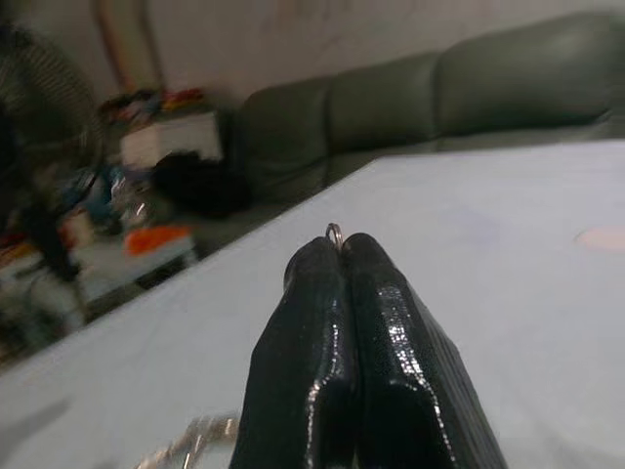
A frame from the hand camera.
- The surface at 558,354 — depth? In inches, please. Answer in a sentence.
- In this image, the depth of the surface at 558,354 is roughly 8.1in.
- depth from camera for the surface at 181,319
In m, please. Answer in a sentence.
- The depth of the surface at 181,319 is 0.320m.
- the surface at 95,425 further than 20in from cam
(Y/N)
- N
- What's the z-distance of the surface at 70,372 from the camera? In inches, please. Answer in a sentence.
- In this image, the depth of the surface at 70,372 is roughly 10.9in.
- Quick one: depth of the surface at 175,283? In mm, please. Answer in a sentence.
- From where the picture was taken, the surface at 175,283 is about 396mm away.
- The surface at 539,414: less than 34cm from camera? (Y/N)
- Y
